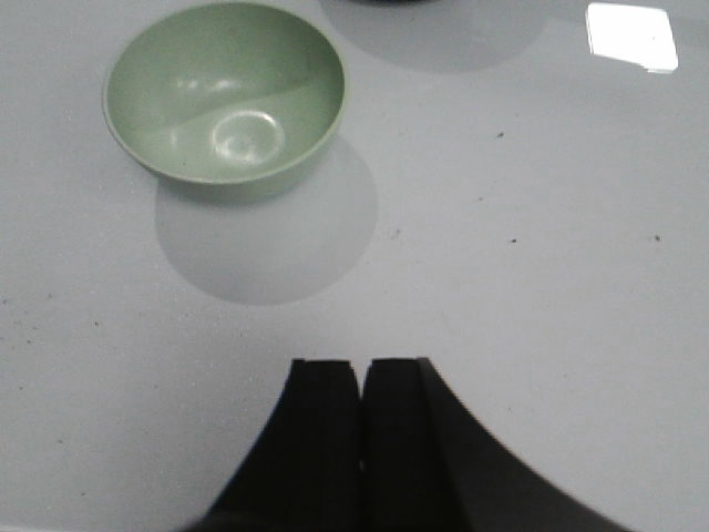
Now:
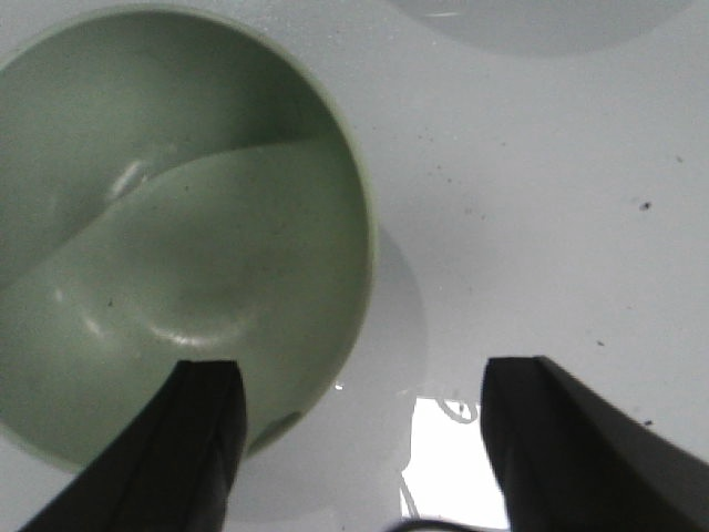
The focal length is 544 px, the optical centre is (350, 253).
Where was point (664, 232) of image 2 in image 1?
[519, 148]
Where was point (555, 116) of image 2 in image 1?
[452, 92]
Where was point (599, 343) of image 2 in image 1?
[486, 202]
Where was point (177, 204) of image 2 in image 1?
[230, 122]
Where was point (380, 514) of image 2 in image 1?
[348, 297]
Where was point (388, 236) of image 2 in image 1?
[357, 144]
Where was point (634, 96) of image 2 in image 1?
[495, 85]
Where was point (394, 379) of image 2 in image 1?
[359, 218]
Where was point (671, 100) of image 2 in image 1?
[516, 88]
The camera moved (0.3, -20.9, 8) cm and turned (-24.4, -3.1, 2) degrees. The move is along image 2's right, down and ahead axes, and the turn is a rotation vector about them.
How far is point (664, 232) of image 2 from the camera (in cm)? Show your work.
Same point in image 1: (519, 148)
Lens distortion: small
With the camera's turn undone = (519, 148) rotated by (24.4, 3.1, -2) degrees = (582, -147)
Disparity in y = -147 − 232 = -379 px
Pixels from centre = -147 − 253 = -400 px
Depth = (focal length × move down − pixels from centre × move ahead) ÷ disparity = (544 × (-20.9) − (-400) × 8) ÷ (-379) = (-11369.6 − (-3200)) ÷ (-379) = -8169.6 ÷ (-379) = 21.6 cm
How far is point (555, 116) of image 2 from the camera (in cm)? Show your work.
Same point in image 1: (452, 92)
Lens distortion: small
With the camera's turn undone = (452, 92) rotated by (24.4, 3.1, -2) degrees = (503, -229)
Disparity in y = -229 − 116 = -345 px
Pixels from centre = -229 − 253 = -482 px
Depth = (focal length × move down − pixels from centre × move ahead) ÷ disparity = (544 × (-20.9) − (-482) × 8) ÷ (-345) = (-11369.6 − (-3856)) ÷ (-345) = -7513.6 ÷ (-345) = 21.8 cm
